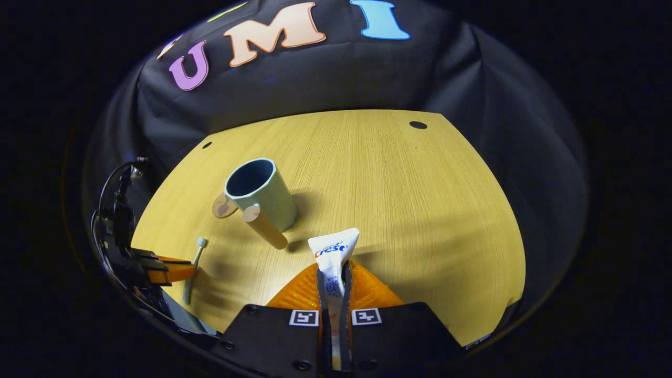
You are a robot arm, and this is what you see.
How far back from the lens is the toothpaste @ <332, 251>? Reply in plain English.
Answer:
Estimated at 14.0 cm.
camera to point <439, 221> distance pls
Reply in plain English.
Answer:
It's about 21.6 cm away.
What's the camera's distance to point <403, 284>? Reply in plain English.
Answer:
I'd estimate 16.9 cm.
